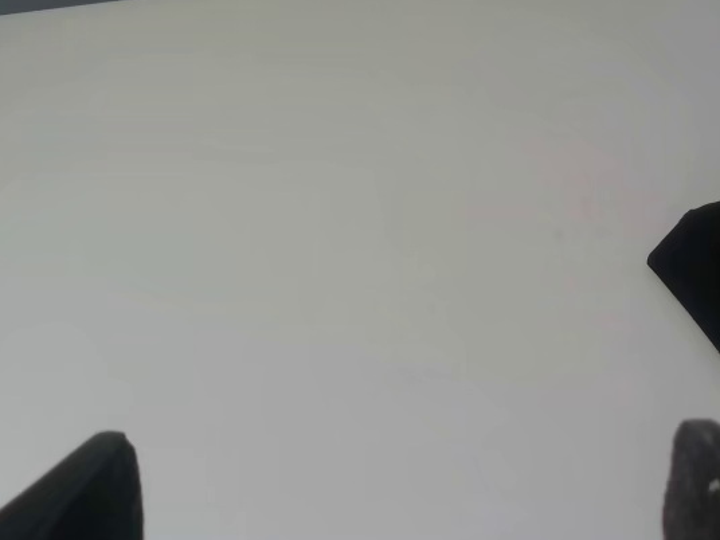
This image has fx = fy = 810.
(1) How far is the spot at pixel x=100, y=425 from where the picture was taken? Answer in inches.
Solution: The camera is 16.3 inches from the spot at pixel x=100, y=425.
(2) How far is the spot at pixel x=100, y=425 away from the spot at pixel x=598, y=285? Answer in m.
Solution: 0.275 metres or so.
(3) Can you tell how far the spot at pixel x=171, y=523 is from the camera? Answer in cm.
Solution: I'd say 38.1 centimetres.
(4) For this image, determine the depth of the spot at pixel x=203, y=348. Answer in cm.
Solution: I'd say 43.9 centimetres.
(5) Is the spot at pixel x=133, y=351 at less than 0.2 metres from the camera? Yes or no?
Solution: no
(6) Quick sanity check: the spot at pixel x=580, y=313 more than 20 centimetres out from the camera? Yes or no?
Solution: yes
